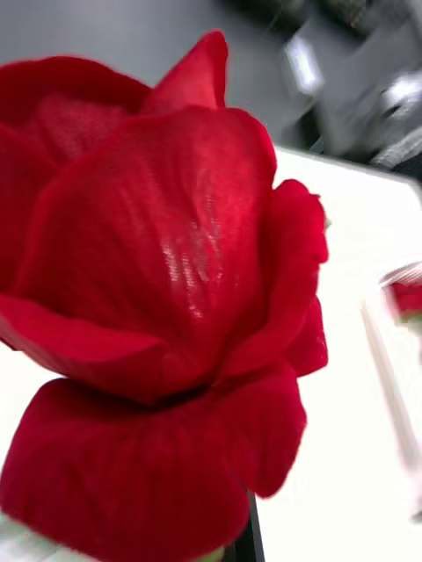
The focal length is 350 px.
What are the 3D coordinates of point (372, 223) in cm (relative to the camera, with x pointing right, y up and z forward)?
(34.8, 12.3, 73.2)

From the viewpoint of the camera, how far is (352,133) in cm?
221.9

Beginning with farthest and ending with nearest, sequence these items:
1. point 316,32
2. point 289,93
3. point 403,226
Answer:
point 316,32
point 289,93
point 403,226

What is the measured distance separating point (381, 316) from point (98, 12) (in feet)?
5.784

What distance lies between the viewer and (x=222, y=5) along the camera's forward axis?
2122mm

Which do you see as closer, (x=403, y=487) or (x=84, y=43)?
(x=403, y=487)

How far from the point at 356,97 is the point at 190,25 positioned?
5.658ft

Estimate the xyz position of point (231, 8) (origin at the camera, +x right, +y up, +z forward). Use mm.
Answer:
(141, 1707, 2126)

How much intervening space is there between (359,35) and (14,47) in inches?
128.73

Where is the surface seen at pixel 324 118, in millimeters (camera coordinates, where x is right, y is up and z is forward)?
(693, 973, 2049)

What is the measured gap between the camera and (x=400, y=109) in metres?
1.686

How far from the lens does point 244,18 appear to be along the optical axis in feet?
7.214

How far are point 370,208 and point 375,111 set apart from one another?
135.8cm

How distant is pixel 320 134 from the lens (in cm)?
197.7

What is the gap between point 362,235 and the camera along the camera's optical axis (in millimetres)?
688

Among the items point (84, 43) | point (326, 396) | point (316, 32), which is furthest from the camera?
point (316, 32)

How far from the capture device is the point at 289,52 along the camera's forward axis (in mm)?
2302

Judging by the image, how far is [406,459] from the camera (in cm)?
54.0

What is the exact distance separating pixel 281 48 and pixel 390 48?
2.518m

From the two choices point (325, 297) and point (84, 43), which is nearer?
point (325, 297)

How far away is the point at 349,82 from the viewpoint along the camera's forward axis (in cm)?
293.3

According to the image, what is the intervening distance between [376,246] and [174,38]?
1.673 m
